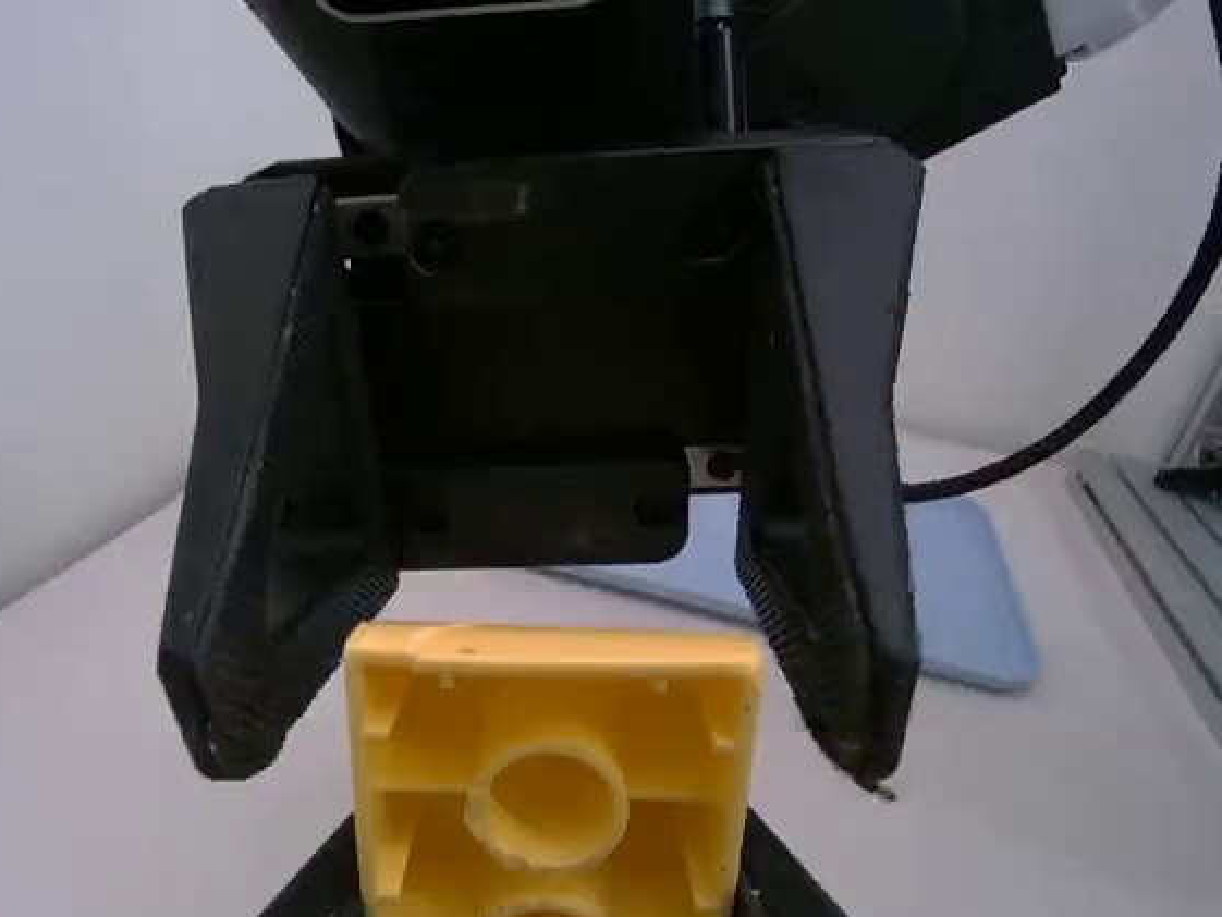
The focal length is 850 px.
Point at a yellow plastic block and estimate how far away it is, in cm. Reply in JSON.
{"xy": [552, 778], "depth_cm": 7.3}
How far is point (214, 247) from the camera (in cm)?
10.7
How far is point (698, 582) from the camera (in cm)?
56.4
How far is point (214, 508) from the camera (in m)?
0.083
